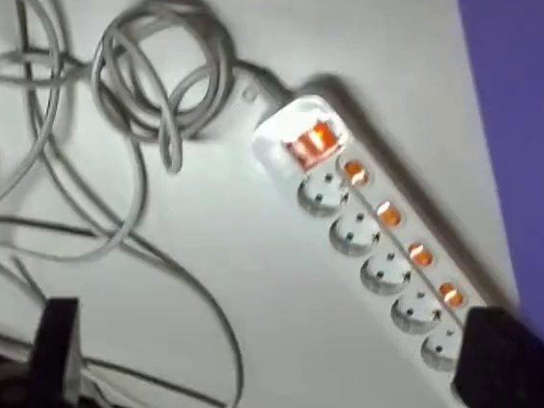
Where along the depth axis is the surface at column 498, row 39, counting from the camera?
Answer: 55.8 cm
what depth is the surface at column 304, row 61 at
Answer: 58.1 cm
Distance from camera to the surface at column 338, row 252: does it exceed 30 cm? Reply YES or NO.
Answer: YES
Distance from the surface at column 338, row 252 to the surface at column 354, row 20?
Answer: 18.1 cm
Can you tell me whether the surface at column 354, row 20 or the surface at column 100, row 216 is closer to the camera?
Answer: the surface at column 354, row 20
